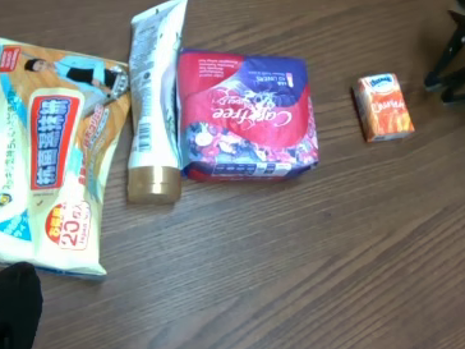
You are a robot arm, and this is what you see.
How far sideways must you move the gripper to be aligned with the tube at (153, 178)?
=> 0.083 m left
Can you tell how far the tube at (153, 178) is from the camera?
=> 0.357 m
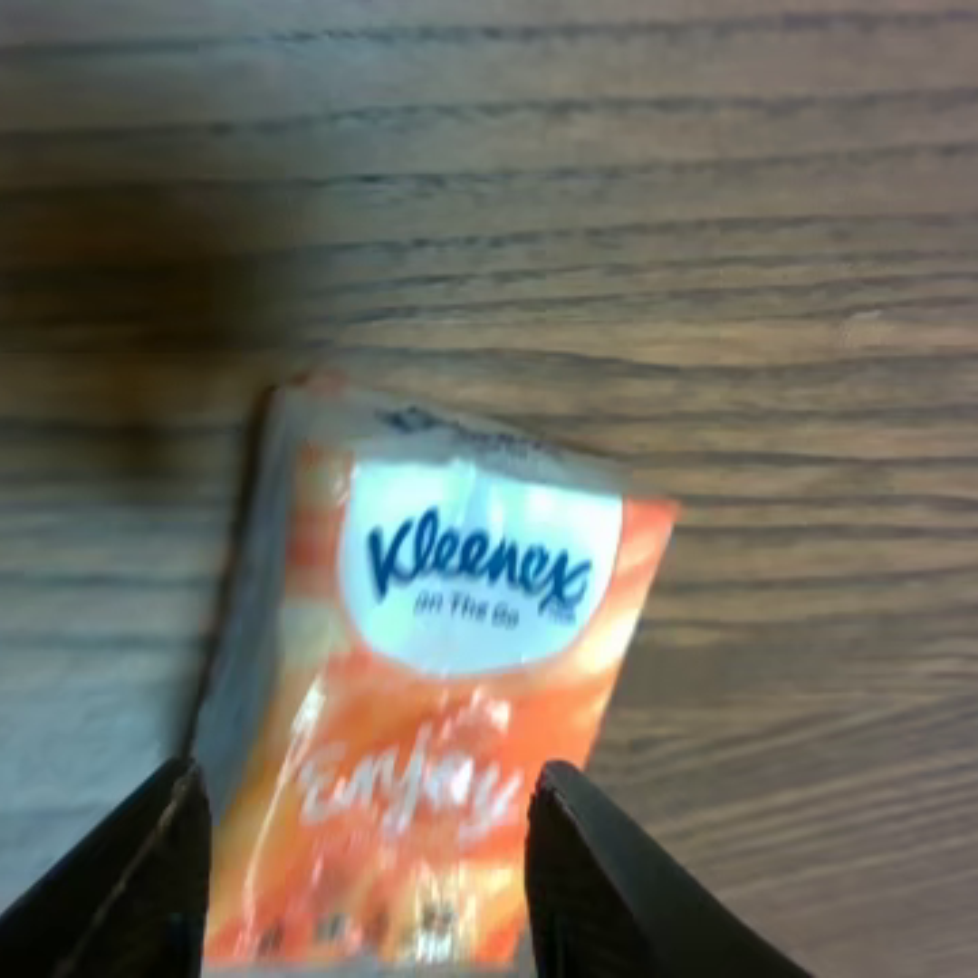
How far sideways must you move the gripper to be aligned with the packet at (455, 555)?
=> 0.011 m right
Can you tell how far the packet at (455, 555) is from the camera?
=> 0.102 m
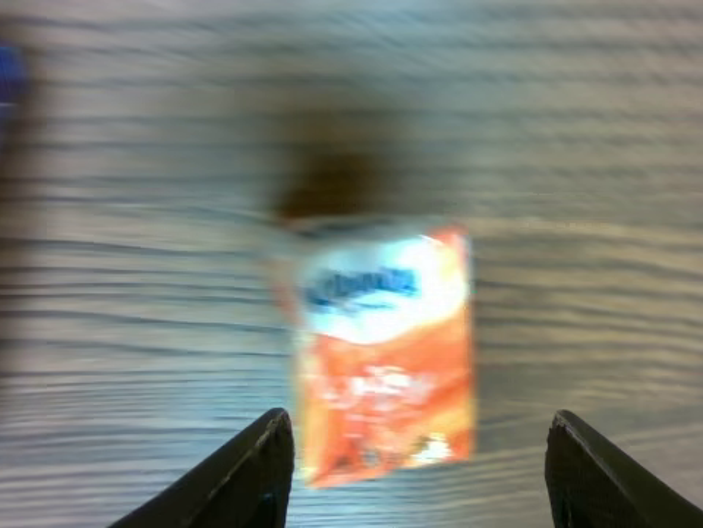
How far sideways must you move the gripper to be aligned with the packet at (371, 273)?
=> 0.012 m left
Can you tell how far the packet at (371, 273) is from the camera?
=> 0.124 m
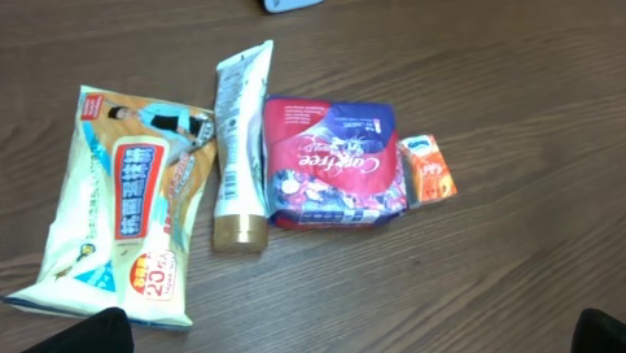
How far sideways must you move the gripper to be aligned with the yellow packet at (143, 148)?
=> 0.174 m left
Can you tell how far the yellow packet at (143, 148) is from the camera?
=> 0.362 m
